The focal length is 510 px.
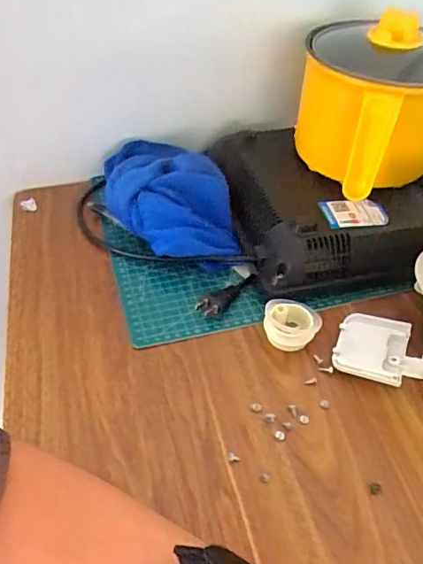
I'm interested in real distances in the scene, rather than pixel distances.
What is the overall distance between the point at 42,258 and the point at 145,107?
23.53 inches

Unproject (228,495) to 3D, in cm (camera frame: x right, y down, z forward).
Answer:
(1.3, 16.0, 38.0)

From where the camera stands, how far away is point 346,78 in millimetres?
505

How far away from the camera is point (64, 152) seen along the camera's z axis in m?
0.83

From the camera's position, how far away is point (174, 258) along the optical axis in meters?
0.55

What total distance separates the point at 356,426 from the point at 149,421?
173mm

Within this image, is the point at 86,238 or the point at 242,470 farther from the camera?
the point at 86,238

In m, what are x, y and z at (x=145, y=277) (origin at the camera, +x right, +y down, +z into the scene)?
(-0.072, -0.005, 0.546)

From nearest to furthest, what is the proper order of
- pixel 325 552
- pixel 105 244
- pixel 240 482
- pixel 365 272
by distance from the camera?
pixel 325 552, pixel 240 482, pixel 365 272, pixel 105 244

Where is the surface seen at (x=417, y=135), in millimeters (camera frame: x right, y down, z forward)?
(204, -145, 513)

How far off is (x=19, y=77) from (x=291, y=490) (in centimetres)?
85.7

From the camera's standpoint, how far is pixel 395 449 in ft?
1.36

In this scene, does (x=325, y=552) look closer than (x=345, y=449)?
Yes

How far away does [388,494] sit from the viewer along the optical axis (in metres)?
0.39

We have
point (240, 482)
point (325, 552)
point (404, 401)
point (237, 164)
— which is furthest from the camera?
point (237, 164)

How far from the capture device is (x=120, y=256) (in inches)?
22.39

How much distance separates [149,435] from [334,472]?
0.490 feet

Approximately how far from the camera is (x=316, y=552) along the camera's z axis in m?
0.35

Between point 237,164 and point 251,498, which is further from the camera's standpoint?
point 237,164

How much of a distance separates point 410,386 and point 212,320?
0.19m

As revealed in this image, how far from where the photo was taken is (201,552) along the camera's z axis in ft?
0.78

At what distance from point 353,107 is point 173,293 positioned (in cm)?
27.5

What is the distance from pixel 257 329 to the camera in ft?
1.64
